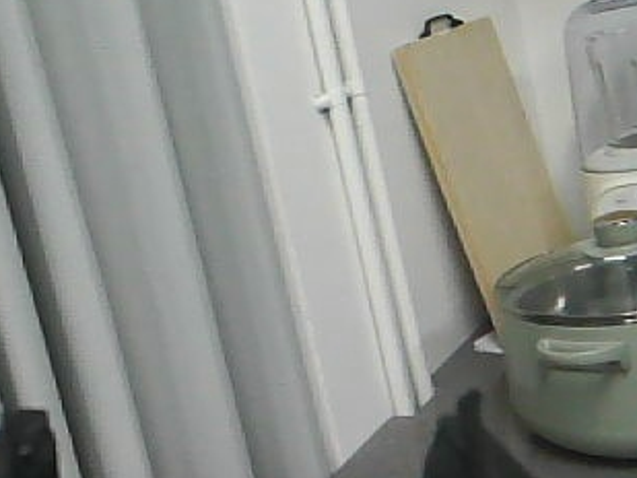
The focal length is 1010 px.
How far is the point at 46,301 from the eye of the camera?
29.21 inches

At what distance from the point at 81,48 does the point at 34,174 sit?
0.122m

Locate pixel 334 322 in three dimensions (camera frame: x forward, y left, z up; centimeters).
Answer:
(102.0, -1.6, -8.3)

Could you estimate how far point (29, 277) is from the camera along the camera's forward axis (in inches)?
29.31

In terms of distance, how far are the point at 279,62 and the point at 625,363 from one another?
409 mm

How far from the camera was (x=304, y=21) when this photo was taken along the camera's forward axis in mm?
1010

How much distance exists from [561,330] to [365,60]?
14.91 inches

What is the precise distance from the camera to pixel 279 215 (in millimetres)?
952

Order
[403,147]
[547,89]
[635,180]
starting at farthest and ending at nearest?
[547,89] → [635,180] → [403,147]

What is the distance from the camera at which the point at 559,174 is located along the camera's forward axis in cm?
143.7

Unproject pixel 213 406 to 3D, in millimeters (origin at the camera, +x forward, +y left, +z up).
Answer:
(859, 89, -141)

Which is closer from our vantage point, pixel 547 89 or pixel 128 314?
pixel 128 314

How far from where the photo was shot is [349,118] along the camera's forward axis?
3.420 feet

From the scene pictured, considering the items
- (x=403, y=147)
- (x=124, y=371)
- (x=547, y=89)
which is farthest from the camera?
(x=547, y=89)

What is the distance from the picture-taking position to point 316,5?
1009 millimetres

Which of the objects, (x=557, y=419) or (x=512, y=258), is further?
(x=512, y=258)

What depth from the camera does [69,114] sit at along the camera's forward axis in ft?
2.539

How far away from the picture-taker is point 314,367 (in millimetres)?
985

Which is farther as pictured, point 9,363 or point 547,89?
point 547,89

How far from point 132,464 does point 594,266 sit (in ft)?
1.532

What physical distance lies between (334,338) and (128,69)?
0.362 m

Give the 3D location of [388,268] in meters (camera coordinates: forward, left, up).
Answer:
(1.088, -0.074, -0.031)

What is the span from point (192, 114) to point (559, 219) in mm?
660
